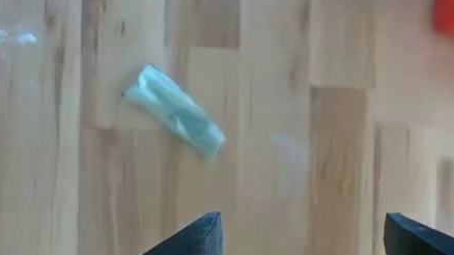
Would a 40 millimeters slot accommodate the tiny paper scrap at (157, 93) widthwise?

Yep

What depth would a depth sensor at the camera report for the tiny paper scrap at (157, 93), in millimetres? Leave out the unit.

190

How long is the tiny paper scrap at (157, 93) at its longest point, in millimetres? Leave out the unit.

60

